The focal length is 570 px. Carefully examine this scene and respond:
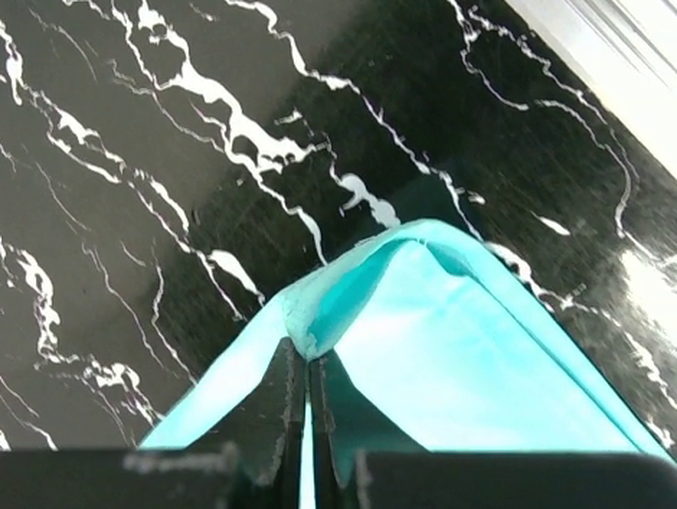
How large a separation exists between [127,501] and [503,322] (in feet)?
0.644

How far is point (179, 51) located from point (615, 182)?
17.0cm

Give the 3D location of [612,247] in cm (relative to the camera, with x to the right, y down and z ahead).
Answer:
(9.3, -0.2, 19.6)

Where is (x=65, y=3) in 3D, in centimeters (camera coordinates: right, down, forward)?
(-11.7, -10.7, 23.8)

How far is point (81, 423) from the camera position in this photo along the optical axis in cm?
32.3

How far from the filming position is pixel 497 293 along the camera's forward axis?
212mm

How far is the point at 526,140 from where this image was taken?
0.194 m

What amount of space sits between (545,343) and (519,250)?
37mm

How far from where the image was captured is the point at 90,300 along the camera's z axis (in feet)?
0.947

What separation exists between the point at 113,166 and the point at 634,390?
23.5cm

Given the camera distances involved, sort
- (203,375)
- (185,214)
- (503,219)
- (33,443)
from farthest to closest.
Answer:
(33,443) → (203,375) → (185,214) → (503,219)

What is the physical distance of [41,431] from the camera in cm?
34.0

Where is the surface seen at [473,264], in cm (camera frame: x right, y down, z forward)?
(5.0, 0.4, 21.1)

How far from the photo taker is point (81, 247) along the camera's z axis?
27.9 centimetres

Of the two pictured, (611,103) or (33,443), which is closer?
(611,103)

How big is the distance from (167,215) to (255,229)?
4.5 centimetres

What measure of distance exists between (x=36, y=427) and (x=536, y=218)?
317 mm

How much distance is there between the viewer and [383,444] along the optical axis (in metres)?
0.081

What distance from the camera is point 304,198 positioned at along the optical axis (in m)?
0.229

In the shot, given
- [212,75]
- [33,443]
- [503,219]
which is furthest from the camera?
[33,443]

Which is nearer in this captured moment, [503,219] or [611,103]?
[611,103]

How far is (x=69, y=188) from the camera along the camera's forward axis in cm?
26.9

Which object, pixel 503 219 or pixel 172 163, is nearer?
pixel 503 219
